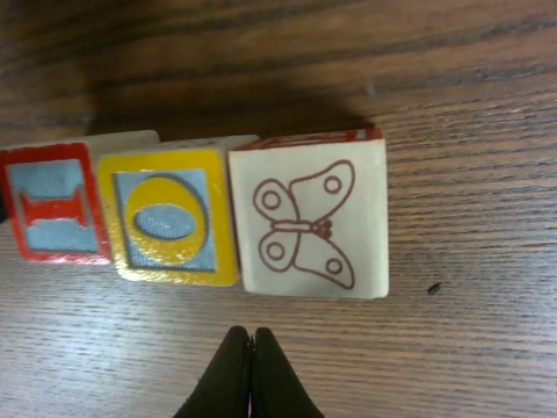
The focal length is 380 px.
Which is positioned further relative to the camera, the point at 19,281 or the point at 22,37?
the point at 19,281

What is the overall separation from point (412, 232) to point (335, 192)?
3.9cm

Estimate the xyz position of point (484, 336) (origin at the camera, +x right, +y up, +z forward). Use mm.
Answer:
(54, -33, 103)

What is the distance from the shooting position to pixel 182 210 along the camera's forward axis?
79 millimetres

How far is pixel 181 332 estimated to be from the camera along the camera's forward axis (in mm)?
126

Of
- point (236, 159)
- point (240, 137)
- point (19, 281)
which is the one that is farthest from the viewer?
point (19, 281)

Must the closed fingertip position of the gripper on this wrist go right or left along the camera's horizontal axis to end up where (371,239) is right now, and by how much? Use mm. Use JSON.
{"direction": "right", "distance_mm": 25}

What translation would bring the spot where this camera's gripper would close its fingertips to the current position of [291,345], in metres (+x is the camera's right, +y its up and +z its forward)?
(0.012, -0.008, 0.023)

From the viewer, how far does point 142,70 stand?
104mm

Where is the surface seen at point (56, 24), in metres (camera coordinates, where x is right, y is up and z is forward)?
(-0.067, 0.055, 0.107)

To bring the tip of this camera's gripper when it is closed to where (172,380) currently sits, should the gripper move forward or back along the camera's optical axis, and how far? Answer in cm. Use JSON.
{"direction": "forward", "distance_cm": 3.9}

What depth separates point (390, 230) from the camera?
0.331 ft

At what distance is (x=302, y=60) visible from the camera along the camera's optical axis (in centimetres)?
9.4

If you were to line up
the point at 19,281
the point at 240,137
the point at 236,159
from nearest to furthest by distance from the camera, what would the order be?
the point at 236,159 < the point at 240,137 < the point at 19,281

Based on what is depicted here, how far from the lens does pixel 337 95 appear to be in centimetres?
9.5

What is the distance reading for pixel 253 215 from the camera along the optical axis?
0.076 metres

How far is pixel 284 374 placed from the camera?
0.069 m

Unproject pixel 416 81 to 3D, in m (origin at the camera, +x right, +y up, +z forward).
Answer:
(0.032, 0.030, 0.090)

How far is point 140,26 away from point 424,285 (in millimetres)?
104

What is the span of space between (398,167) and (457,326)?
0.046m

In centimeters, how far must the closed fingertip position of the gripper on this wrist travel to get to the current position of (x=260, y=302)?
2.2

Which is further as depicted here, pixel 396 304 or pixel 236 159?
pixel 396 304

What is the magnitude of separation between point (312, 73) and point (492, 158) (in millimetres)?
47

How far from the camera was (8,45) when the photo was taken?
0.368 feet

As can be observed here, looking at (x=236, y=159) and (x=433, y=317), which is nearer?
(x=236, y=159)

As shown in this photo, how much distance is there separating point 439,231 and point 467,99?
3.2 cm

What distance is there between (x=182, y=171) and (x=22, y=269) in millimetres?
104
